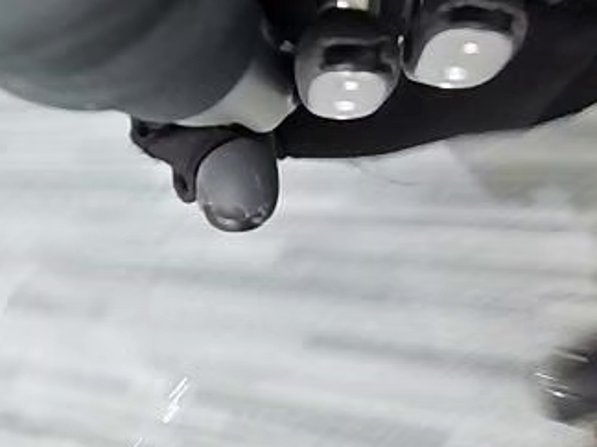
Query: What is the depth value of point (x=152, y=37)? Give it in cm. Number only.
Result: 6.8
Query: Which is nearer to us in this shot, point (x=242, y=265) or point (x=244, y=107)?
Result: point (x=244, y=107)
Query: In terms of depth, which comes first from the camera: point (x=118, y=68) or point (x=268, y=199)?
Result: point (x=118, y=68)
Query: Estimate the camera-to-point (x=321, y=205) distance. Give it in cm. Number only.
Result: 73.3
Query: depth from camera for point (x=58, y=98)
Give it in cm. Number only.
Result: 7.6
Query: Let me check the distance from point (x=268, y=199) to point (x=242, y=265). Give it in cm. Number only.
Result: 68.1
